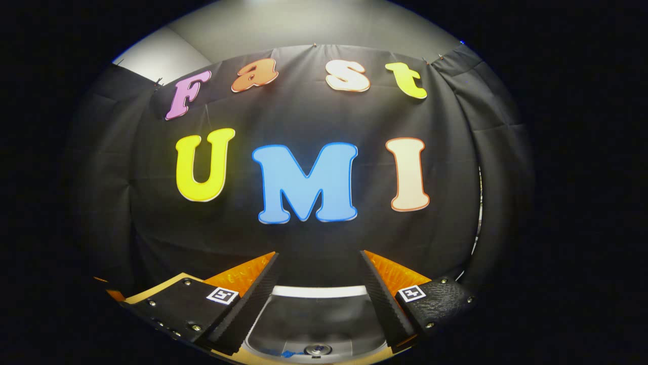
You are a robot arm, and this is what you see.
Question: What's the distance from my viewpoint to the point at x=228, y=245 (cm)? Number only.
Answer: 49.9

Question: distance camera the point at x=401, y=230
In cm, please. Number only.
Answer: 51.5

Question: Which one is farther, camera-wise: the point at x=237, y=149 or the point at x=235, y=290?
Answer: point at x=237, y=149

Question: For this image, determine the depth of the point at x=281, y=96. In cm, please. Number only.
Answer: 49.9

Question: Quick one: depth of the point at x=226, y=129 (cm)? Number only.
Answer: 49.2

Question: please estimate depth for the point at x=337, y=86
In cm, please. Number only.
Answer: 49.8

